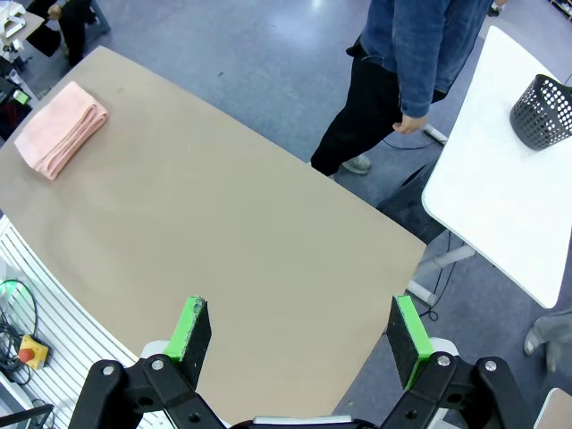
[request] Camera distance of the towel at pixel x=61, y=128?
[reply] 71.4 centimetres
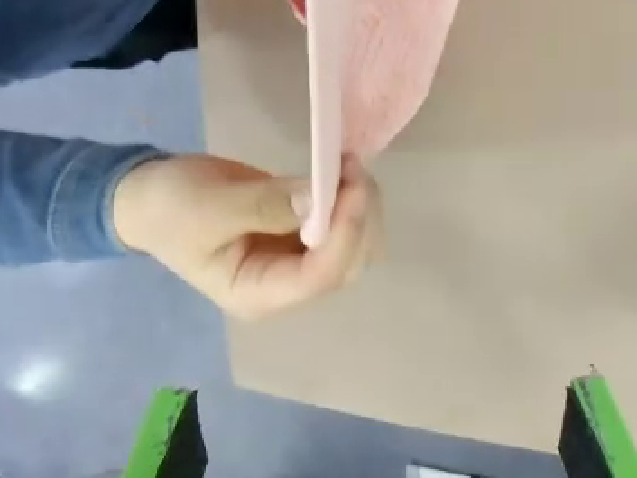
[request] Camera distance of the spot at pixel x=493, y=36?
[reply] 56.3 centimetres
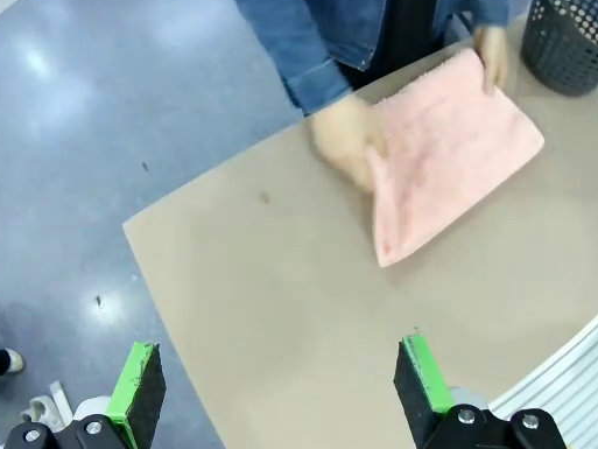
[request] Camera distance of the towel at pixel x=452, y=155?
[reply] 70.6 centimetres
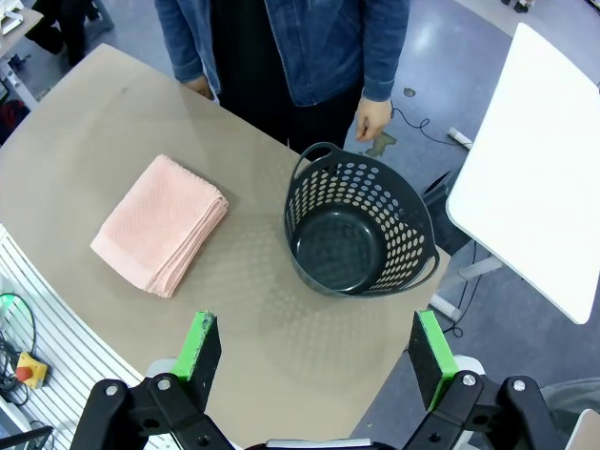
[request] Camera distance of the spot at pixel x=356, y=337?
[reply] 67.7 centimetres
